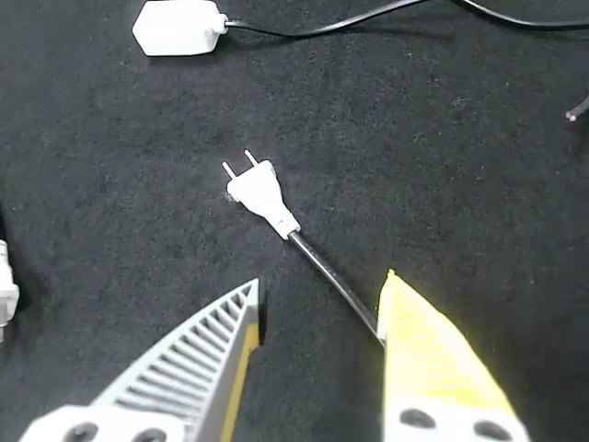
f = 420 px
the white two-prong plug located at [258, 189] range from camera: 19.6 centimetres.
the point at [281, 232] z-depth: 18.7 centimetres.
the point at [294, 246] camera range: 19.1 centimetres.
the point at [474, 295] depth from viewpoint: 17.0 centimetres.
